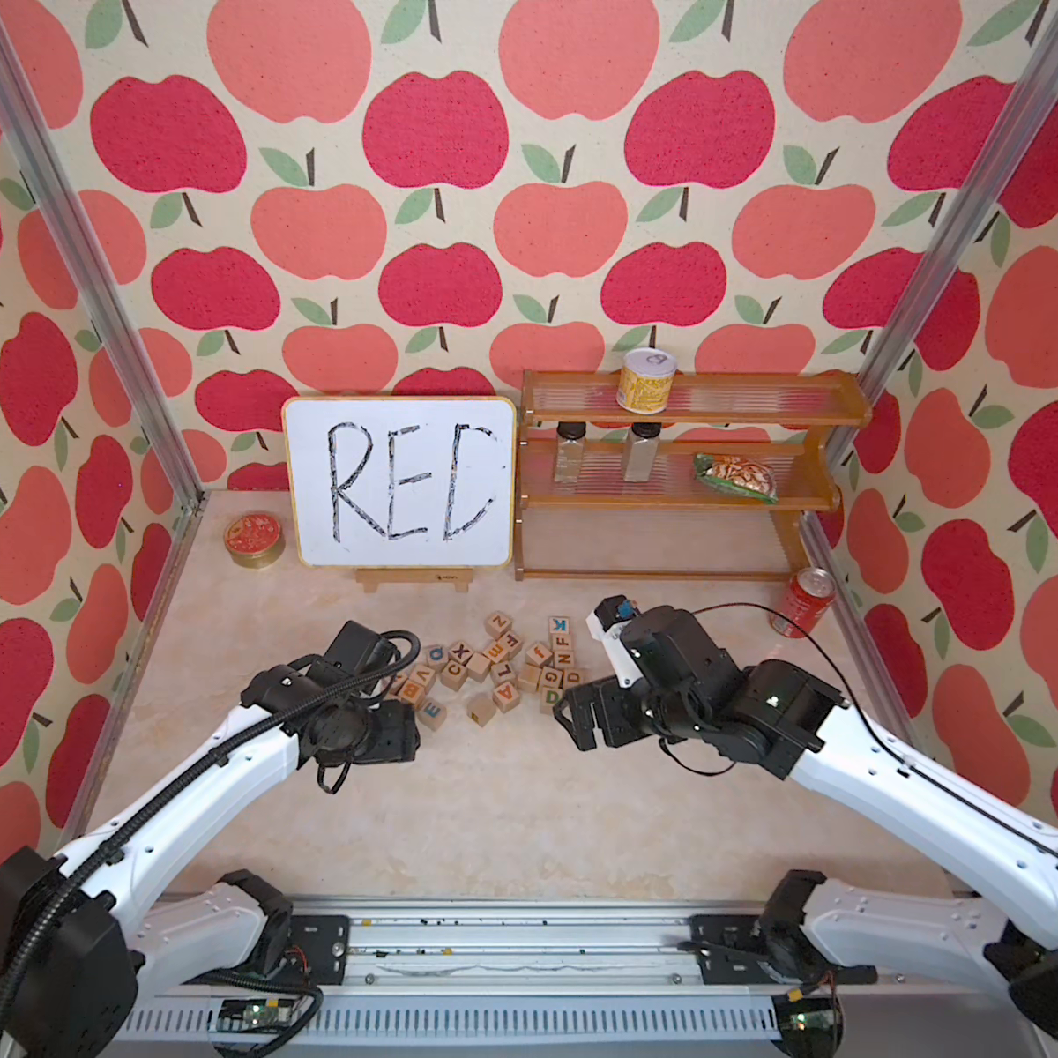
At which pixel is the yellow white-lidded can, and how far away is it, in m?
(641, 392), 0.903 m
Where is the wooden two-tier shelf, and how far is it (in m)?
(727, 481), 0.972 m
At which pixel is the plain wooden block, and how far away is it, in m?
(484, 706), 0.941 m
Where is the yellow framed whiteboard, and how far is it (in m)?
(381, 481), 0.993 m
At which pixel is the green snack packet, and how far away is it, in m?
(753, 479), 0.962 m
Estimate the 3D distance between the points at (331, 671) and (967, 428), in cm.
88.4
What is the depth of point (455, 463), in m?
0.983
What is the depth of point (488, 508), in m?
1.011
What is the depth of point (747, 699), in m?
0.518
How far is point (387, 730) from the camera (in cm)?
72.6
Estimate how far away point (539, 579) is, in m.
1.115
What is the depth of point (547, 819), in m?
0.852
